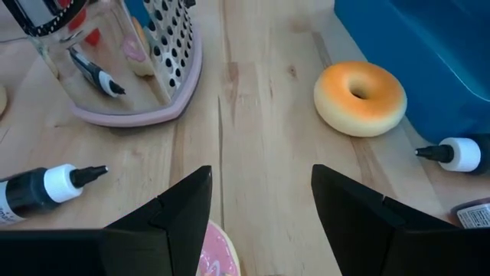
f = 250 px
Is the pink-frosted round doughnut near (x=214, y=257) rightward of where the gripper currently is?

No

How much distance separates the camera from the pink-frosted round doughnut near (x=214, y=257)?

~15.8 centimeters

